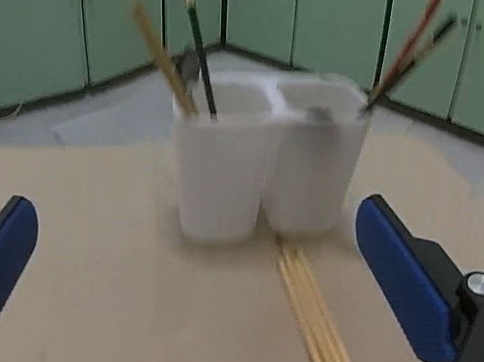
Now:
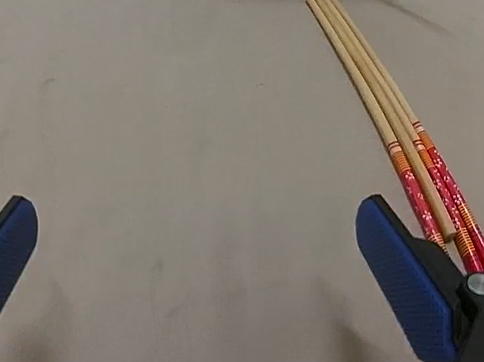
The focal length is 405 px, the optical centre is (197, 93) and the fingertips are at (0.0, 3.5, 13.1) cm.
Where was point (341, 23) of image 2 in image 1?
[308, 297]
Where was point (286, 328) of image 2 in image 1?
out of view
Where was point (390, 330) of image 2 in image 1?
out of view
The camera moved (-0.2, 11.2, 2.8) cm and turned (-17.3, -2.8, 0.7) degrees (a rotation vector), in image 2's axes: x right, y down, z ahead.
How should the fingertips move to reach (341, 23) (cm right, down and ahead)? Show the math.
In image 1: (308, 297)
Lens distortion: too large to triangulate
Estimated depth ~ 26.4 cm
Right of the camera ~ 10.0 cm
Down from the camera ~ -4.9 cm
From the fingertips = (right, down, depth) - fingertips = (10.0, -4.9, 26.4) - (0.0, 3.5, 13.1) = (10.0, -8.4, 13.3) cm
Would the fingertips close on that exact spot? no
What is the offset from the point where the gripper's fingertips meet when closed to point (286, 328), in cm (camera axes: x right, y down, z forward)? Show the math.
In image 1: out of view, so can't triangulate
Estimated depth ~ 12.2 cm
Right of the camera ~ 3.1 cm
Down from the camera ~ 8.3 cm
From the fingertips = (right, down, depth) - fingertips = (3.1, 8.3, 12.2) - (0.0, 3.5, 13.1) = (3.1, 4.8, -0.9) cm
Would the fingertips close on that exact spot? no
